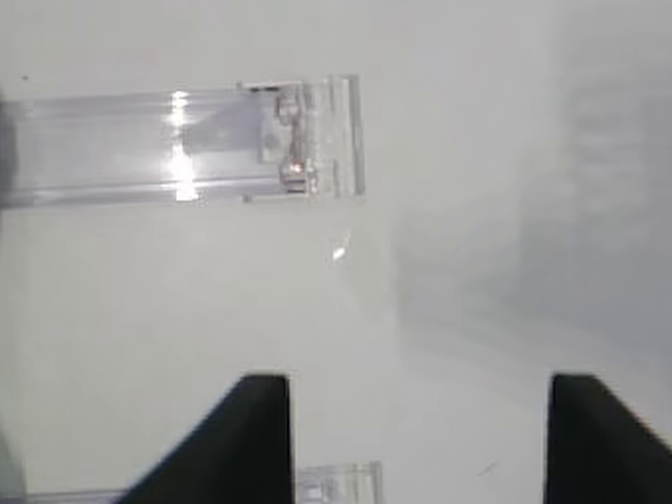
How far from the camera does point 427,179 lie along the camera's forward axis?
0.306 metres

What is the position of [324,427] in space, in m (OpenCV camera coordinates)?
(-0.004, 0.056, 0.313)

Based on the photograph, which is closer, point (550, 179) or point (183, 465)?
point (183, 465)

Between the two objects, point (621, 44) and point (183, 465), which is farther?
point (621, 44)

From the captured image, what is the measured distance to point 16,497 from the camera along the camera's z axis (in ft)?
1.062

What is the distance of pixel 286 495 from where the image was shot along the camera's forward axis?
4.67 inches

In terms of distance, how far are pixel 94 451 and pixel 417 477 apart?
0.104 meters

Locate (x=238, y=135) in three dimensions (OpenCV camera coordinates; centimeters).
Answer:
(-3.1, -3.7, 31.0)

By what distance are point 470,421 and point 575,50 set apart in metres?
0.123

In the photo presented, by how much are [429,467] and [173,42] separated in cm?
15.8

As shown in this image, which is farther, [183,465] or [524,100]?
[524,100]

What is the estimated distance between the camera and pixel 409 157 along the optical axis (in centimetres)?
30.6

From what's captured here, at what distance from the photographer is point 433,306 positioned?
12.12 inches

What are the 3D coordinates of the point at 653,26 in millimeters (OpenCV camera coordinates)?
(99, -71, 296)

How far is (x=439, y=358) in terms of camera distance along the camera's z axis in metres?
0.309

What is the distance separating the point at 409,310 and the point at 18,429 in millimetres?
131

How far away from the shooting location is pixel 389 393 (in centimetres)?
31.1

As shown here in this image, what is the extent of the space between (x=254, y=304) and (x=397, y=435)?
6.2cm

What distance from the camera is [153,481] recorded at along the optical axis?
93 mm

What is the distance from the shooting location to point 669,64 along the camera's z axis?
296mm

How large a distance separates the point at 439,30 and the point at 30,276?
0.151 metres
